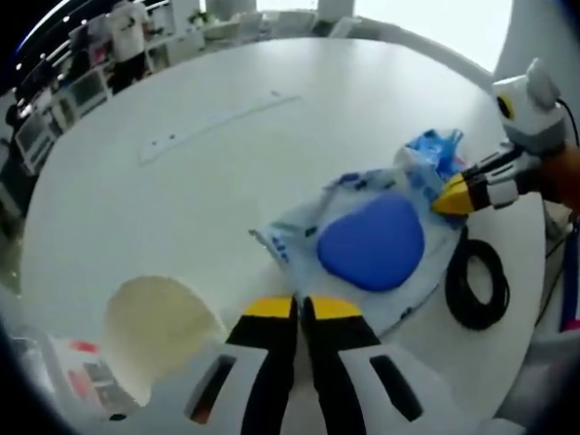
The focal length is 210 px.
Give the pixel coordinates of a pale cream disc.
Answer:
[161, 320]

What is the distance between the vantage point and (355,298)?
5.08 inches

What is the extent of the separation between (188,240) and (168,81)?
555 mm

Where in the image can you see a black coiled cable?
(477, 283)

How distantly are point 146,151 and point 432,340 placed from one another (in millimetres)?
426

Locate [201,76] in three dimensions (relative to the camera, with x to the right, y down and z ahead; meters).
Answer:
(-0.240, -0.369, 0.417)

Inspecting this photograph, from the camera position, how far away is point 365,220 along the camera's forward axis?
0.518ft

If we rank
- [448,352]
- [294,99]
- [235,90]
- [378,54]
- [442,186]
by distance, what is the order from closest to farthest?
1. [448,352]
2. [442,186]
3. [294,99]
4. [235,90]
5. [378,54]

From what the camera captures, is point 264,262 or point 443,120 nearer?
point 264,262

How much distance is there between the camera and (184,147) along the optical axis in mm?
251

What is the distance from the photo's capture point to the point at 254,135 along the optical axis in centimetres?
26.1

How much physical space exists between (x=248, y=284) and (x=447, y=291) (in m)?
0.184

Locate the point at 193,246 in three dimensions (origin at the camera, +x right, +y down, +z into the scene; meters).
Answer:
(-0.090, 0.028, 0.176)

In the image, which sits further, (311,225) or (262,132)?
(262,132)

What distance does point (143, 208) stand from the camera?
0.644ft

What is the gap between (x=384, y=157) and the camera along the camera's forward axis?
0.801ft

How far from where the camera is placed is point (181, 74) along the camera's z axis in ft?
1.489

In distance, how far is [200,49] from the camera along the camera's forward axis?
195.4 cm

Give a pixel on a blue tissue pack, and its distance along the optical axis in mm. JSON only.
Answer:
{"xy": [433, 155], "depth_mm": 207}

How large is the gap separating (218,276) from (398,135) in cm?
31.2
